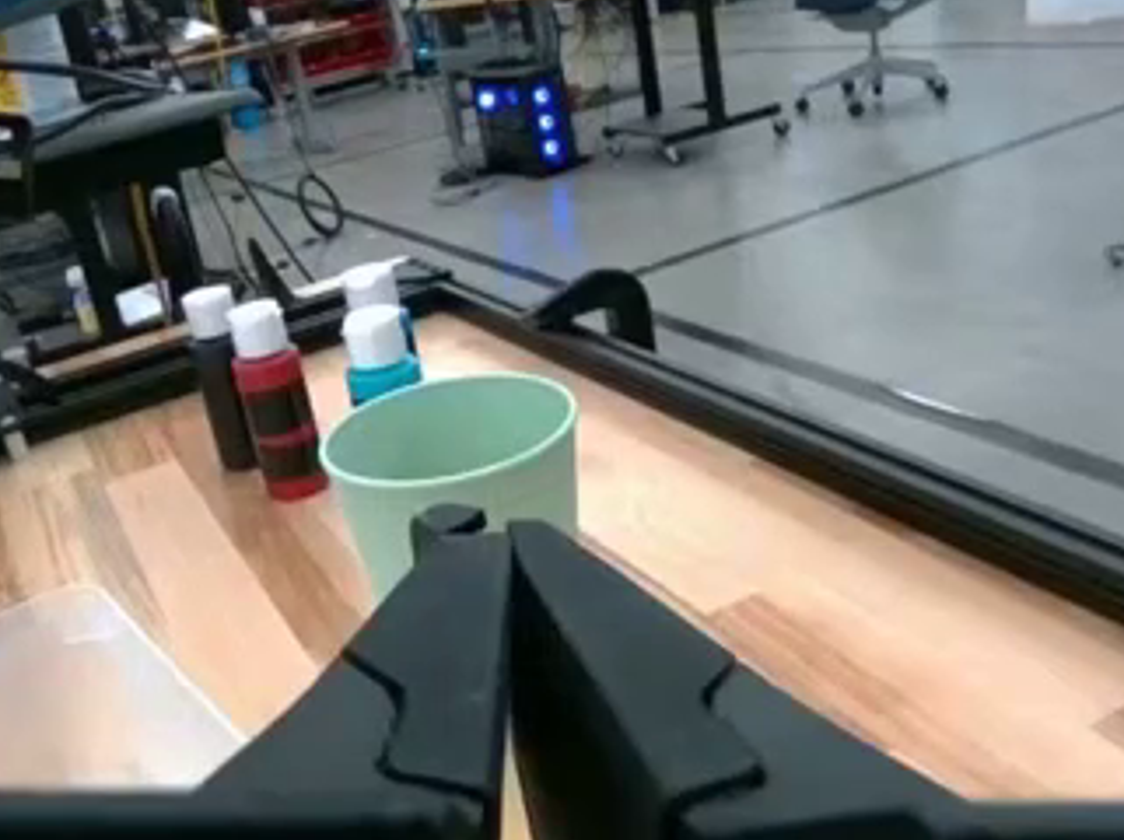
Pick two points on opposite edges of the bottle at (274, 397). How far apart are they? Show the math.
Physical span ≈ 10.4 cm
Edges: (250, 301), (300, 498)
Span in pixels = √((300 − 250)² + (498 − 301)²) = 203 px
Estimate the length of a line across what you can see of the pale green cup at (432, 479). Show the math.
Physical span ≈ 7.3 cm
Edges: (344, 511), (572, 430)
Span in pixels = √((572 − 344)² + (511 − 430)²) = 242 px
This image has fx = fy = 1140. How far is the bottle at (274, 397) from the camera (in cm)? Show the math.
Depth = focal length × physical span ÷ span in pixels = 1140 × 10.4 ÷ 203 = 58.4 cm
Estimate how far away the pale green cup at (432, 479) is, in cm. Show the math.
Depth = focal length × physical span ÷ span in pixels = 1140 × 7.3 ÷ 242 = 34.4 cm
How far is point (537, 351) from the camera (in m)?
0.705
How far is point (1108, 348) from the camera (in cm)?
252.6
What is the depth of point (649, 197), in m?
4.361
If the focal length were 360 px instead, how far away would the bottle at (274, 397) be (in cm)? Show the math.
Depth = focal length × physical span ÷ span in pixels = 360 × 10.4 ÷ 203 = 18.4 cm
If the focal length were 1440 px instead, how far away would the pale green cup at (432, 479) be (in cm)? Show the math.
Depth = focal length × physical span ÷ span in pixels = 1440 × 7.3 ÷ 242 = 43.4 cm
